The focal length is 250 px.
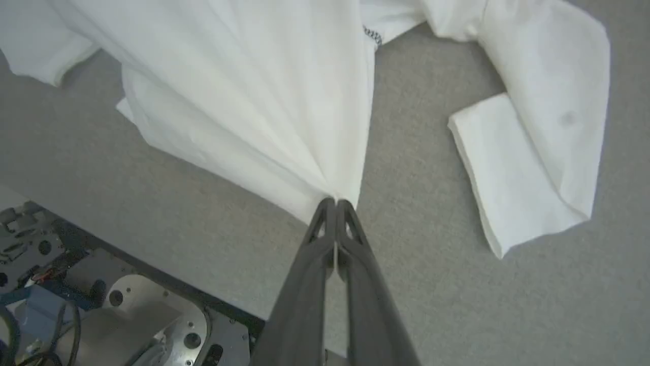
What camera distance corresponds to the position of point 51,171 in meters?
0.17

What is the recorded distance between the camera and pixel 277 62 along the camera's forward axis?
15.5cm

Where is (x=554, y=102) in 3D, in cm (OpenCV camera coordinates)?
(16.0, -5.5, 16.6)

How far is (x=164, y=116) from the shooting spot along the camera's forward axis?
15.6 cm

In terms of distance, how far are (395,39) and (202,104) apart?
0.450 ft

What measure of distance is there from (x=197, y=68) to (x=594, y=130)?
27.0cm

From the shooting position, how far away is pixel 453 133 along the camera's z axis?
0.17 meters

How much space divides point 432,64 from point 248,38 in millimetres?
126

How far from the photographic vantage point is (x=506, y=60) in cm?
16.5

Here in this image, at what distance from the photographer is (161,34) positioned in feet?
0.50

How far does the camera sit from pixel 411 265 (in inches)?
6.50

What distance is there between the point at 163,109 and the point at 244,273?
12.0cm

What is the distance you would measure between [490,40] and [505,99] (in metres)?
0.04

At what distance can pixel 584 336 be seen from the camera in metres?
0.17

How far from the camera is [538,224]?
0.17 metres

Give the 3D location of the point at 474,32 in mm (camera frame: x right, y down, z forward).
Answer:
(103, -103, 167)

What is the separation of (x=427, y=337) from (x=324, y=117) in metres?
0.16

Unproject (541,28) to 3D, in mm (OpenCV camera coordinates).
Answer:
(150, -107, 164)
